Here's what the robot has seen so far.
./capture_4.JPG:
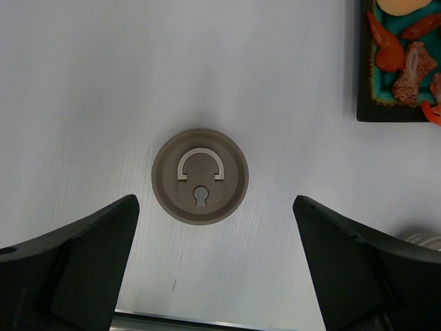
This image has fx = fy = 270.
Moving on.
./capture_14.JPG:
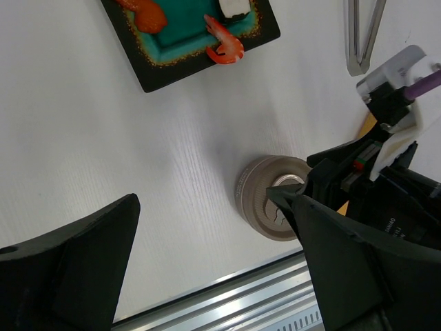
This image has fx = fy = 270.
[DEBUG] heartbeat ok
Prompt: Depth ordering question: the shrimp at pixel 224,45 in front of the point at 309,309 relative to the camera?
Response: yes

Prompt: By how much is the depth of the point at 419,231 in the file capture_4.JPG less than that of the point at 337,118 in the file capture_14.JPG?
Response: 7.9 cm

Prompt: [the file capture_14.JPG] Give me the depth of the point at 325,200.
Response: about 18.9 cm

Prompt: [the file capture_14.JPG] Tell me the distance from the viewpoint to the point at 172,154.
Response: about 37.3 cm

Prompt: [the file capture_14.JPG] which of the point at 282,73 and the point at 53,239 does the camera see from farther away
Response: the point at 282,73

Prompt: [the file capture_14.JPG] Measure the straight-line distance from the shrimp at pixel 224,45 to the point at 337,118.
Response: about 22.7 cm

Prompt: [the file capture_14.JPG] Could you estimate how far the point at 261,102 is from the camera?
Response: about 40.2 cm

